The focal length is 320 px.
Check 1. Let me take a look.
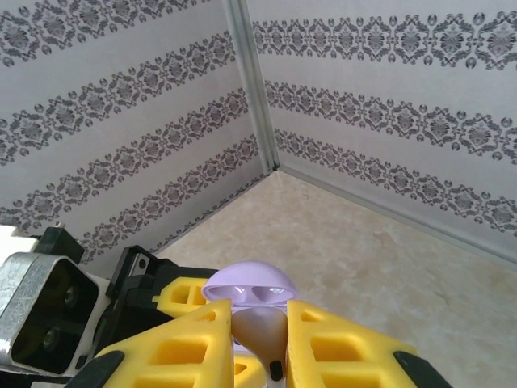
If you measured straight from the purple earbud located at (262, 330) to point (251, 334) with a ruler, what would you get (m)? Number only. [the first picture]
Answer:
0.004
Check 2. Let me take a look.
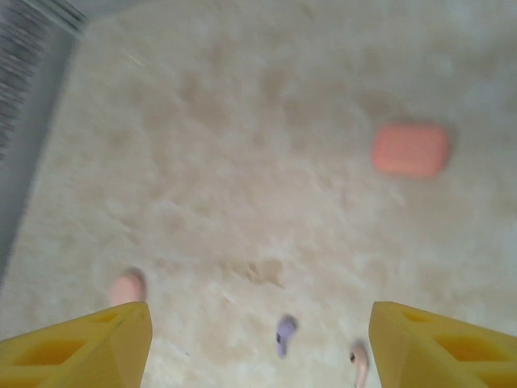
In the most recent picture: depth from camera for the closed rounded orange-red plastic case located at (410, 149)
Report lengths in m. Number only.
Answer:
0.265
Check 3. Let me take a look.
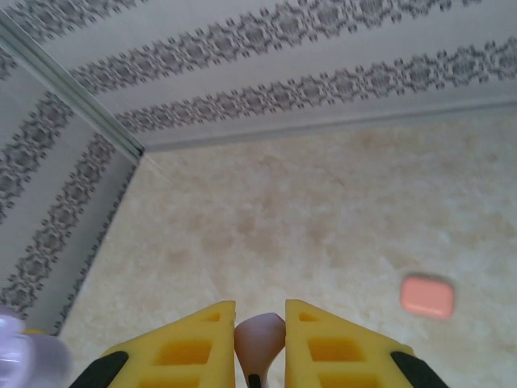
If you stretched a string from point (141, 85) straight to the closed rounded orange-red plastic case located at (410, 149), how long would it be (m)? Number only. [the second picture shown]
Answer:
0.419
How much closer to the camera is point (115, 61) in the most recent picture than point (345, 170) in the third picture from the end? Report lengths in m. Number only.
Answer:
0.130
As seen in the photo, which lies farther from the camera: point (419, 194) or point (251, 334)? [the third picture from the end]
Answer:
point (419, 194)
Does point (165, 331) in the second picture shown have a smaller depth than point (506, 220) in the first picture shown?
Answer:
Yes.
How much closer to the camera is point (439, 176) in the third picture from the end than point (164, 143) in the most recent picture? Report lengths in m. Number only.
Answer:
0.256
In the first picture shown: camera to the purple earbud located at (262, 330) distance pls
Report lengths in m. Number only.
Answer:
0.089
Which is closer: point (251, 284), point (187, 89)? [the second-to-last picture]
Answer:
point (251, 284)
